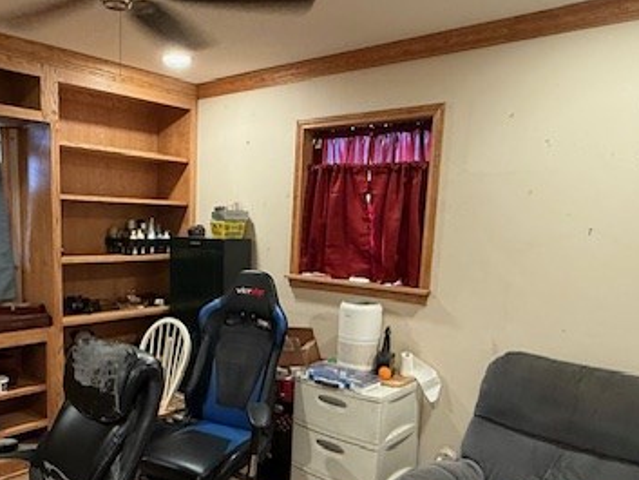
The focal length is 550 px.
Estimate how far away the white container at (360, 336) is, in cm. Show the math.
Opposite edges: (360, 302), (360, 369)
Real span ≈ 37.6 cm
Span in the image = 369 - 302 = 67 px
Depth = focal length * real span / span in the image = 550 * 37.6 / 67 = 308.7 cm
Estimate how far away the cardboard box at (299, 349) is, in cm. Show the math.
Opposite edges: (280, 357), (320, 357)
Real span ≈ 24.7 cm
Span in the image = 320 - 280 = 40 px
Depth = focal length * real span / span in the image = 550 * 24.7 / 40 = 339.6 cm
